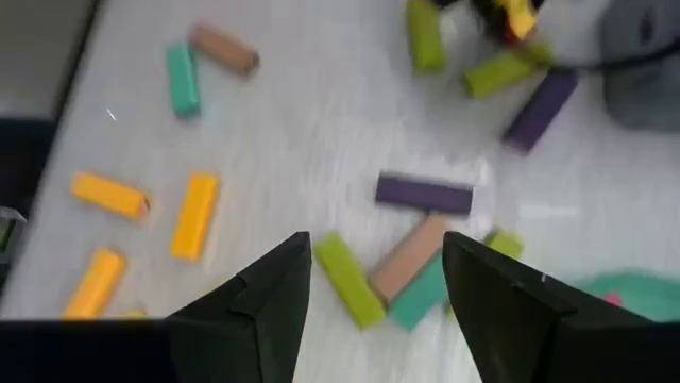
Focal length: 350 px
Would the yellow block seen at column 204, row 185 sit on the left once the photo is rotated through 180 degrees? No.
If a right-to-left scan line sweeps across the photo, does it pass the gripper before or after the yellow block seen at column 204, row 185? Before.
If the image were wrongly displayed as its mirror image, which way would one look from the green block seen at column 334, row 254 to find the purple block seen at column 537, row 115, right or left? Left.
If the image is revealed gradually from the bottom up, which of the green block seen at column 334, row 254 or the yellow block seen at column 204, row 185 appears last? The yellow block.
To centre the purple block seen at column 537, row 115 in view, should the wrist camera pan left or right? Right.
